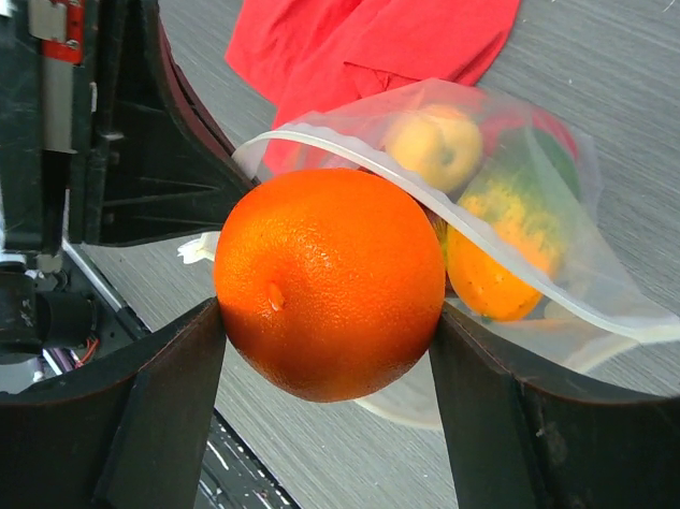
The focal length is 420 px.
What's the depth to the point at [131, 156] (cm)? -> 14.9 cm
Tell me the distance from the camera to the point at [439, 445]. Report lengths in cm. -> 34.9 cm
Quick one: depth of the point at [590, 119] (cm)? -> 34.0 cm
